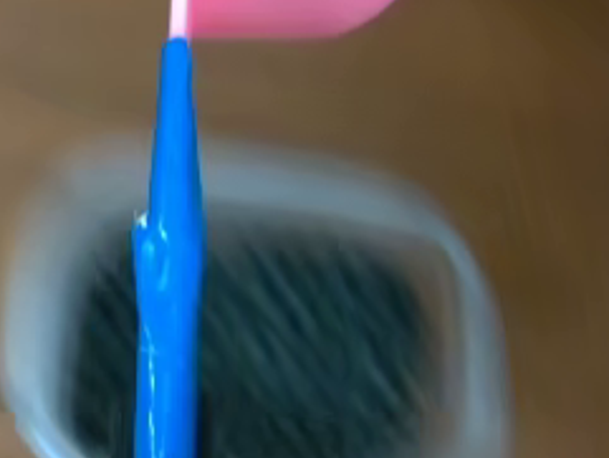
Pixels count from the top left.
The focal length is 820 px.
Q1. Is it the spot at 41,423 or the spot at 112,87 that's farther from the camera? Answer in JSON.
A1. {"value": "spot at 112,87"}

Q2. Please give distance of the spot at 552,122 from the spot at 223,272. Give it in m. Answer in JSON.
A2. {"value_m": 0.213}

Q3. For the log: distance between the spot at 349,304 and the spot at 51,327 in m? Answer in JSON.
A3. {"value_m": 0.112}

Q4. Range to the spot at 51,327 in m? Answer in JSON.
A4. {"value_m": 0.255}

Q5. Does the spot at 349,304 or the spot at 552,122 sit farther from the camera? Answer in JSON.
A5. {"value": "spot at 552,122"}

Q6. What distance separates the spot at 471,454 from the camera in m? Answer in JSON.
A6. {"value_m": 0.281}

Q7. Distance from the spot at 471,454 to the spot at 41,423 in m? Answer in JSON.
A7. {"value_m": 0.140}

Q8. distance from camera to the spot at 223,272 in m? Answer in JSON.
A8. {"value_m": 0.303}

